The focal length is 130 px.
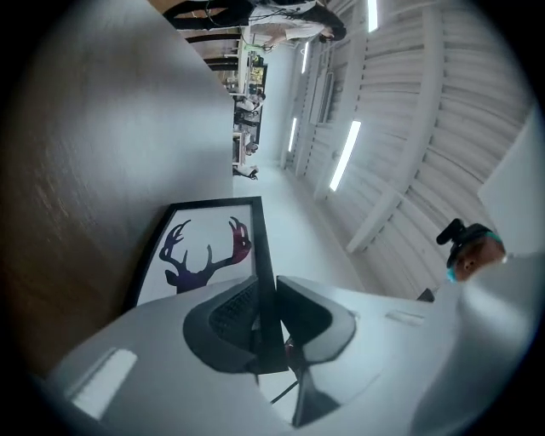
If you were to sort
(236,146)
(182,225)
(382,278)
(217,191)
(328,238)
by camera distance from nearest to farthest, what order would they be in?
(182,225) < (217,191) < (382,278) < (328,238) < (236,146)

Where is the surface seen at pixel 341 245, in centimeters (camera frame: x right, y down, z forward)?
(105.7, 44.6, 178.7)

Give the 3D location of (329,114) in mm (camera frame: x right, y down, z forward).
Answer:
(1361, -2393, 2413)

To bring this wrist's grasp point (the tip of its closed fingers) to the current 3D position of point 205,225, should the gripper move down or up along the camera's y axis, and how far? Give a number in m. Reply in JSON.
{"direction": "up", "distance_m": 0.043}

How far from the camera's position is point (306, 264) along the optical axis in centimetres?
157.2

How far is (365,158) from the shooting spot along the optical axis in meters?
1.647

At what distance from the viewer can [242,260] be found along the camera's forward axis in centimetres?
12.0

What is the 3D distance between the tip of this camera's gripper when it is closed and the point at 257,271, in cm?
2.2

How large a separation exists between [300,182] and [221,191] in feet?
9.806

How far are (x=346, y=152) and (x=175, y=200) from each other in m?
1.899

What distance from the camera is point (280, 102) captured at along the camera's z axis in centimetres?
352.8

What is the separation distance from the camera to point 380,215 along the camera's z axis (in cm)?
123.4

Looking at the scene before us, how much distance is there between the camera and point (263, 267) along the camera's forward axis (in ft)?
0.384

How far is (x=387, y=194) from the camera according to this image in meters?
1.121

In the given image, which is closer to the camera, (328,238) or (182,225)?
(182,225)

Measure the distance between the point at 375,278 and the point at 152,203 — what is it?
2196 millimetres

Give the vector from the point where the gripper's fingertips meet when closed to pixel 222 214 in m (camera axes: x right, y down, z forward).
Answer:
(-0.068, -0.056, 0.041)

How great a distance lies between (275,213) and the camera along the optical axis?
2.291 metres

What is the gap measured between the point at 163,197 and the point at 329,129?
3.422 metres

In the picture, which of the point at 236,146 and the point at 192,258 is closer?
the point at 192,258

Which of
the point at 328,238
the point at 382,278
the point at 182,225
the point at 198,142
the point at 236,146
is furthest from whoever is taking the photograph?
the point at 236,146

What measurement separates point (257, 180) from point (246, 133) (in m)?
1.194

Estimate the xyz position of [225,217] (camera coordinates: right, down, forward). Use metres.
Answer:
(-0.056, 0.002, 0.148)

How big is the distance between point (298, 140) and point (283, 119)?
1.013 m

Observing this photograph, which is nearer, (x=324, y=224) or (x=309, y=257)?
(x=309, y=257)

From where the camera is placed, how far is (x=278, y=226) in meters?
2.041

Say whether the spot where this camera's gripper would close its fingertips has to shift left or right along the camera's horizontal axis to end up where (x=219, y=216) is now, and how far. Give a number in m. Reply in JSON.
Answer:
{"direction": "left", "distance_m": 0.071}
